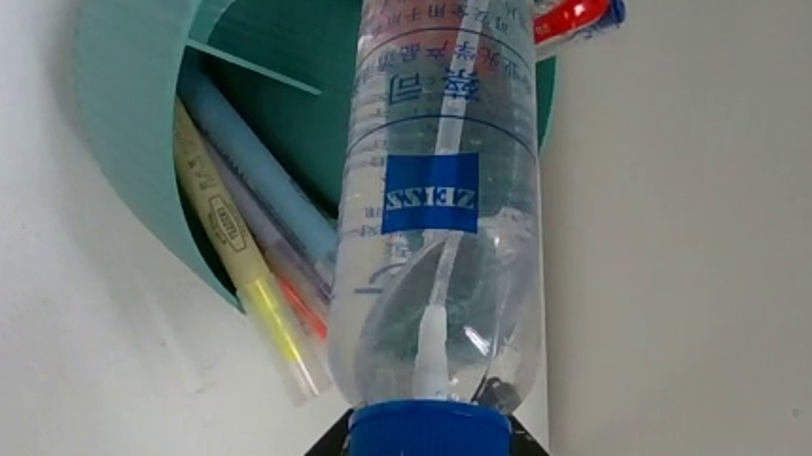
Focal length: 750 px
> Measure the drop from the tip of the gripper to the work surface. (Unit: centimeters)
I'd estimate 18.1 cm.
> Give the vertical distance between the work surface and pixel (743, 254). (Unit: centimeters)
It's 12.3 cm up.
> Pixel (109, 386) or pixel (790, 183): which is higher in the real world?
It's pixel (790, 183).
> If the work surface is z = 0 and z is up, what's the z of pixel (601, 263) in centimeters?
It's 3.5 cm up.
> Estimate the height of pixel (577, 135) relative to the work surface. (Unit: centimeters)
Its height is 1.7 cm.
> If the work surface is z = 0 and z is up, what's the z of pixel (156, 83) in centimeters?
It's 8.6 cm up.
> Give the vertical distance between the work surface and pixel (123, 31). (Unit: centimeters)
Its height is 6.0 cm.
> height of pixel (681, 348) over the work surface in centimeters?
It's 9.6 cm up.
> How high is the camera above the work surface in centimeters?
The camera is at 26.6 cm.
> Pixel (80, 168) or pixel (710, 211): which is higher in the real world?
Pixel (710, 211) is higher.
